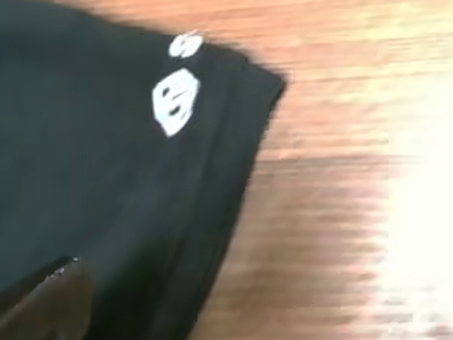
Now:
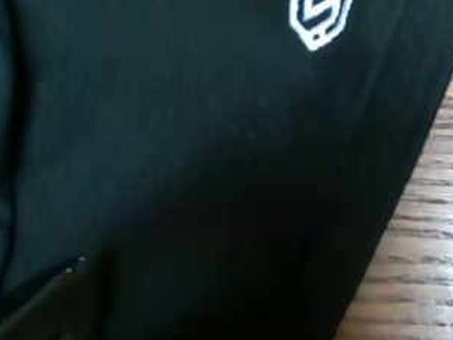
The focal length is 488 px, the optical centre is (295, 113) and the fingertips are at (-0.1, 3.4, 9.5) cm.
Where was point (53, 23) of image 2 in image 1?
out of view
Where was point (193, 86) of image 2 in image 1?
[86, 168]
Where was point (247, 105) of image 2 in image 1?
[126, 177]
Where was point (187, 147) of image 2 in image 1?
[83, 212]
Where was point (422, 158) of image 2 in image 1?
[249, 205]
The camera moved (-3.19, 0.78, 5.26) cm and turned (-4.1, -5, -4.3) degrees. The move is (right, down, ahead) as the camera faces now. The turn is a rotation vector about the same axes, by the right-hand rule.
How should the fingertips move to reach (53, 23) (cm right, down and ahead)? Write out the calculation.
In image 1: out of view, so can't triangulate
Depth: about 12.5 cm
Right of the camera = (x - centre x) * depth / focal length = (53 - 295) * 12.5 / 488 = -6.2 cm
Down from the camera = (y - centre y) * depth / focal length = (23 - 113) * 12.5 / 488 = -2.3 cm
Offset = (right, down, depth) - fingertips = (-6.2, -2.3, 12.5) - (-0.1, 3.4, 9.5) = (-6.1, -5.7, 3.0) cm
If I closed now, would that point be between the fingertips? no
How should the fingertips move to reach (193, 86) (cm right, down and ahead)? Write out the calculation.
In image 1: (86, 168)
Lens distortion: small
Corrected for the turn = (86, 168) rotated by (4.1, 5, 4.3) degrees = (133, 118)
Shift in x = 133 - 193 = -60 px
Pixels from centre = 133 - 295 = -162 px
Depth = (focal length * move right - pixels from centre * move ahead) / shift = (488 * (-3.19) - (-162) * 5.26) / (-60) = (-1556.72 - (-852.12)) / (-60) = -704.6 / (-60) = 11.7 cm
Right of the camera = (x - centre x) * depth / focal length = (193 - 295) * 11.7 / 488 = -2.4 cm
Down from the camera = (y - centre y) * depth / focal length = (86 - 113) * 11.7 / 488 = -0.6 cm
Offset = (right, down, depth) - fingertips = (-2.4, -0.6, 11.7) - (-0.1, 3.4, 9.5) = (-2.3, -4.0, 2.2) cm
If I closed now, would that point be between the fingertips? no
